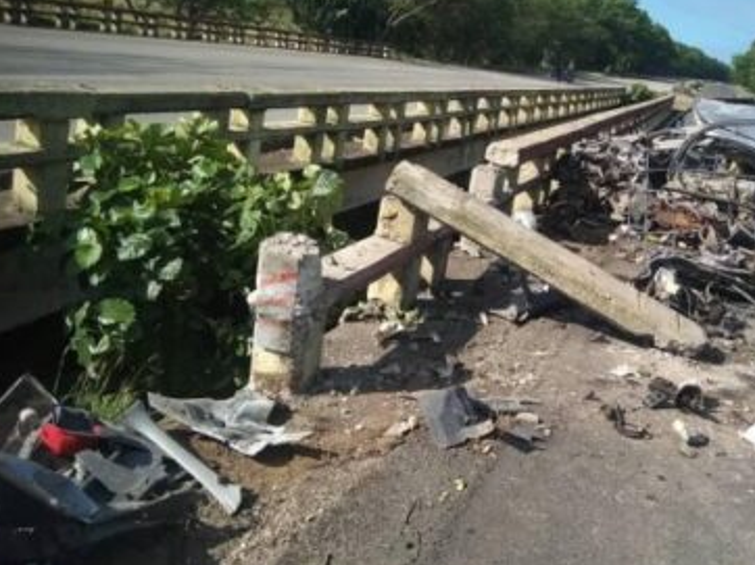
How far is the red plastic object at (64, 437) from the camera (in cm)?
334.1
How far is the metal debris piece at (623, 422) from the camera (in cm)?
473.4
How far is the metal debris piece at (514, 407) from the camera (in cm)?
466.4
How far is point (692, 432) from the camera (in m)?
4.709
